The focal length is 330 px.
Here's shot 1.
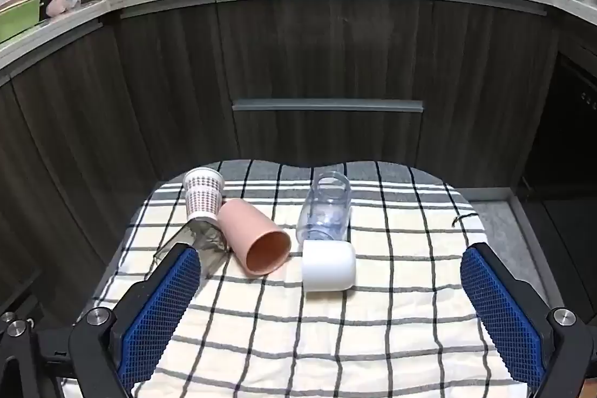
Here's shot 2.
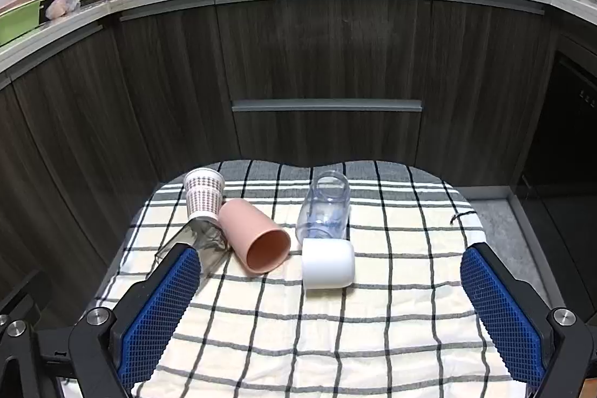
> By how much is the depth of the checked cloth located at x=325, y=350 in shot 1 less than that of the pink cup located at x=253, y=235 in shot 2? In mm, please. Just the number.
69
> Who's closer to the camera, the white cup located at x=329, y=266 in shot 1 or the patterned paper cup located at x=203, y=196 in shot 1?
white cup
